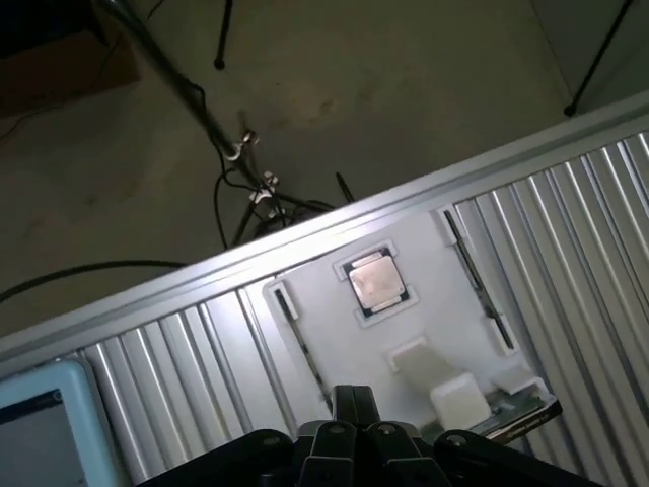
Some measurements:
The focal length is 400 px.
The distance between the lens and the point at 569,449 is 0.373 metres.
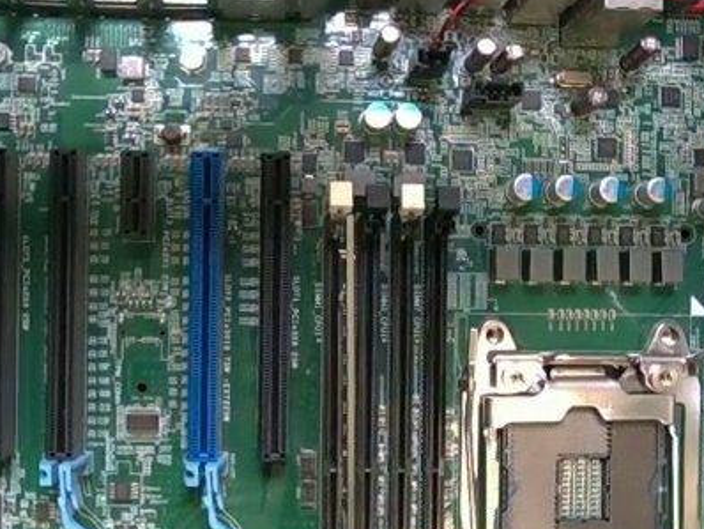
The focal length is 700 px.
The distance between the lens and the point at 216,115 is 0.213 metres.
